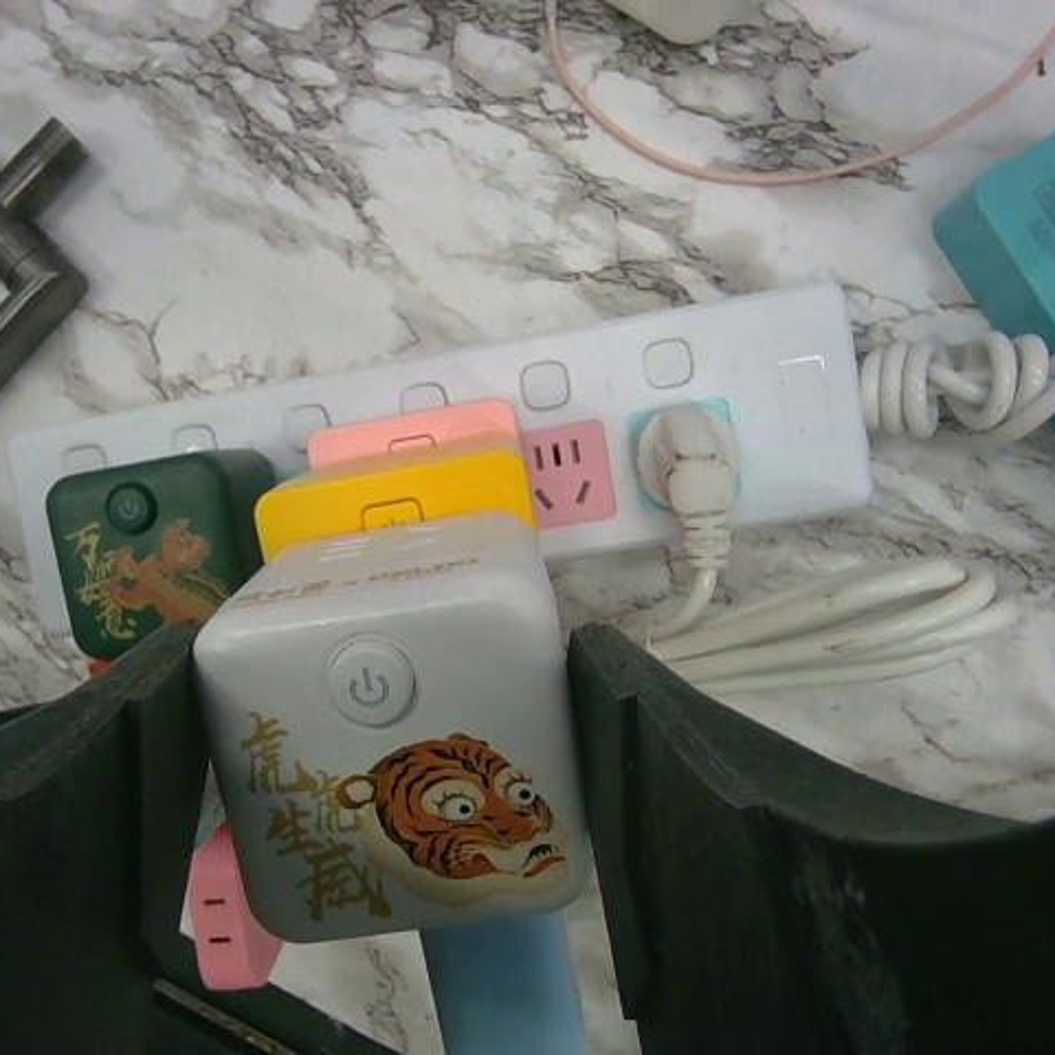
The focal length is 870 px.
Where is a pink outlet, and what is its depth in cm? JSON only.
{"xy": [570, 467], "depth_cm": 29.5}
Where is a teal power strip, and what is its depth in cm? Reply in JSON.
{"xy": [1014, 236], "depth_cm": 28.7}
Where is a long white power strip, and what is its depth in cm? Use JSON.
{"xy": [765, 361], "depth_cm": 28.6}
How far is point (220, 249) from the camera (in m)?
0.353
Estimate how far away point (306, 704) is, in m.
0.129
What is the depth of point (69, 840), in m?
0.087
